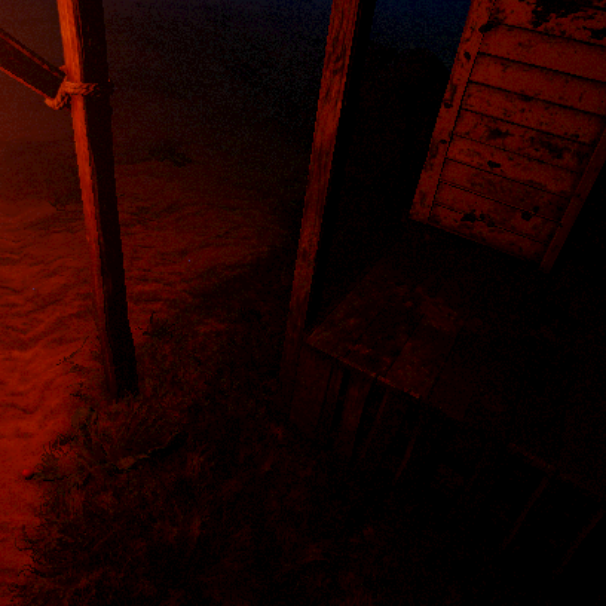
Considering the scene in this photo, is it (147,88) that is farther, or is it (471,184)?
(147,88)

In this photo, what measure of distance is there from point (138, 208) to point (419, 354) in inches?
163

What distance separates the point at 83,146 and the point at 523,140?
9.96 ft

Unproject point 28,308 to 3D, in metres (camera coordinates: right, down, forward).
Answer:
(-2.34, 0.01, 4.28)

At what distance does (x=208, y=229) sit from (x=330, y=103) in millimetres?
3627

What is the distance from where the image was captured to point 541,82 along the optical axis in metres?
3.18

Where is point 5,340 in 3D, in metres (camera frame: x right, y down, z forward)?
(-2.34, 0.27, 3.98)

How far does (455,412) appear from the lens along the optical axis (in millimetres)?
2609

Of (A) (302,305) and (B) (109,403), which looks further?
(B) (109,403)

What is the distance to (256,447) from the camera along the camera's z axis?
3.26 meters

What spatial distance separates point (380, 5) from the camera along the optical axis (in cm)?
2785

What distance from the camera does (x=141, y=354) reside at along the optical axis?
153 inches

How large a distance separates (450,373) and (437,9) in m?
31.6

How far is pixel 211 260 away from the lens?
5133 millimetres

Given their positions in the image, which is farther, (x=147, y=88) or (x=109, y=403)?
(x=147, y=88)

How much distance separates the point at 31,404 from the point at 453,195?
142 inches

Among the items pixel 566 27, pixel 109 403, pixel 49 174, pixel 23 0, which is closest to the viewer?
pixel 566 27

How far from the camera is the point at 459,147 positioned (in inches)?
147

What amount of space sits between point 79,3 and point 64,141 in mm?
5603

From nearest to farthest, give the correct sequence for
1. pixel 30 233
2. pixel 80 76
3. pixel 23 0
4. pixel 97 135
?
pixel 80 76, pixel 97 135, pixel 30 233, pixel 23 0

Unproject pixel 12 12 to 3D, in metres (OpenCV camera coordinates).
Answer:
(-7.84, -7.89, 12.41)

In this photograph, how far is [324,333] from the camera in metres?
2.98

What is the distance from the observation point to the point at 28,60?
213 cm
